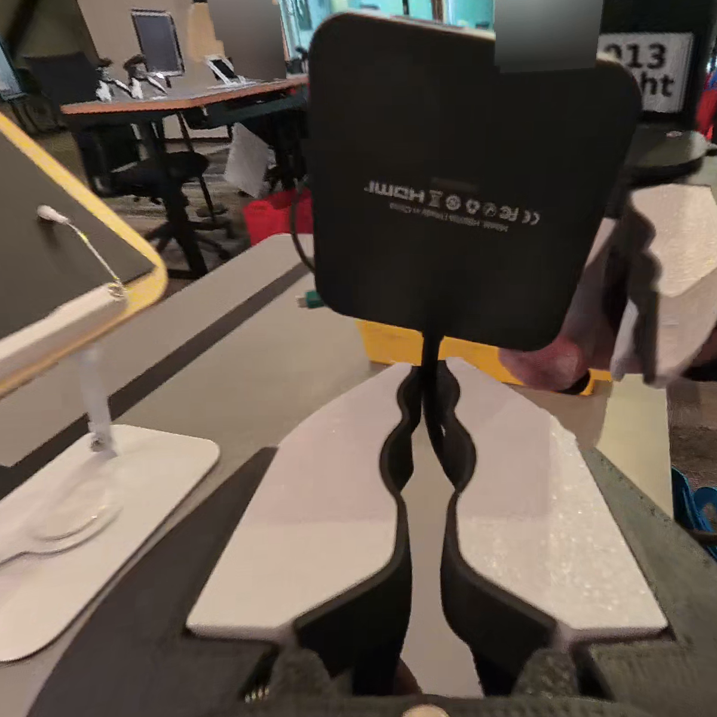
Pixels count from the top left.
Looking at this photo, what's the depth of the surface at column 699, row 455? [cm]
123.2 centimetres
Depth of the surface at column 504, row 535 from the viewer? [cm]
7.1 centimetres
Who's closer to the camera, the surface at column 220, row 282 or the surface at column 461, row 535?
the surface at column 461, row 535
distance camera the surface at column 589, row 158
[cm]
8.6 centimetres
